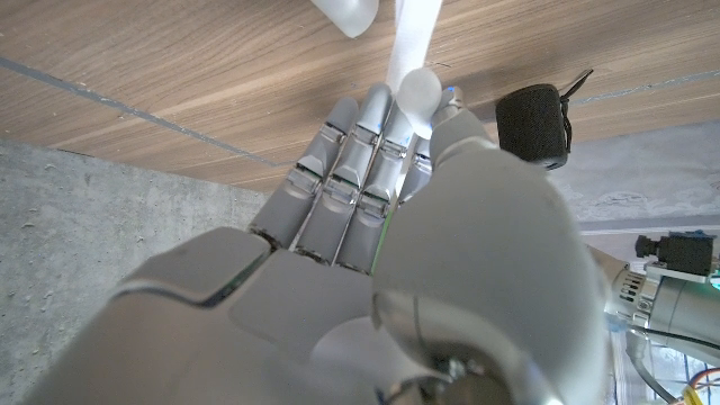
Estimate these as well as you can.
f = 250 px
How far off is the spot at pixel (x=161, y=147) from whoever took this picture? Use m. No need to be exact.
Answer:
That's 0.43m.
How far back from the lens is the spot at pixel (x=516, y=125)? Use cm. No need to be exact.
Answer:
Looks like 35cm.
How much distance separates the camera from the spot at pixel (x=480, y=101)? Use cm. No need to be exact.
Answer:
The camera is 37cm from the spot at pixel (x=480, y=101).
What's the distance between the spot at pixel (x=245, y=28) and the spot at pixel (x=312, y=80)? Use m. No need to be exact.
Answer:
Somewhere around 0.09m.
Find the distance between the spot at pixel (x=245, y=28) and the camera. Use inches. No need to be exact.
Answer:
About 8in from the camera.
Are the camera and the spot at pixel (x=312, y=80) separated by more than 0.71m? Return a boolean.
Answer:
false
